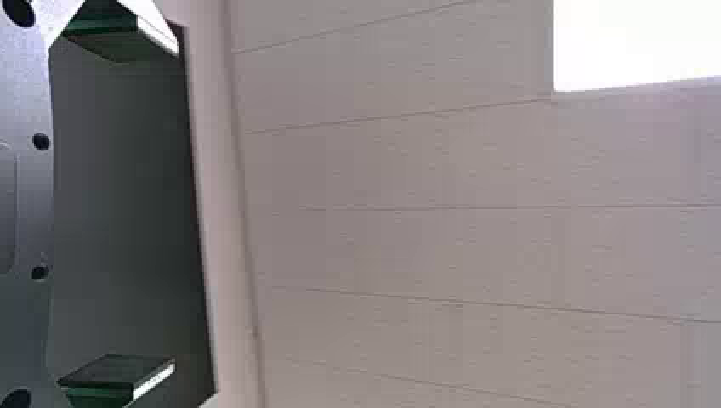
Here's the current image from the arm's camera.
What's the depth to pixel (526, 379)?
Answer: Roughly 111.7 centimeters.
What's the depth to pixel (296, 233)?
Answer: Roughly 135.1 centimeters.
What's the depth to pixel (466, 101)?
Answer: Roughly 107.6 centimeters.
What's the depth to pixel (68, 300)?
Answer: Roughly 83.5 centimeters.
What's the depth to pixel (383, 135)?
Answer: Roughly 118.2 centimeters.
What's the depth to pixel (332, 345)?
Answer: Roughly 135.7 centimeters.
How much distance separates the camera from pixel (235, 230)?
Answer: 137.7 centimeters, roughly.
